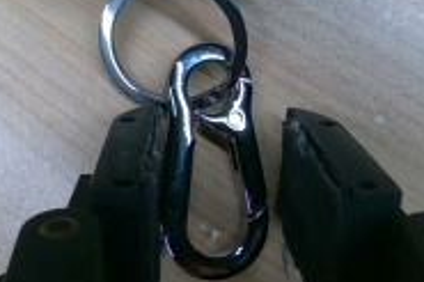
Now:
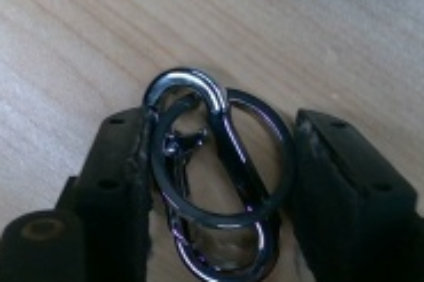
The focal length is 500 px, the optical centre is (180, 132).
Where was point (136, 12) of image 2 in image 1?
out of view
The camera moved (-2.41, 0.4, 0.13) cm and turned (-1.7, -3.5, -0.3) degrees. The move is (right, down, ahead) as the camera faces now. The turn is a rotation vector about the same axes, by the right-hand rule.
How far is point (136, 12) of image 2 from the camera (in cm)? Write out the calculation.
Same point in image 1: out of view, so can't triangulate
Estimated depth ~ 10.8 cm
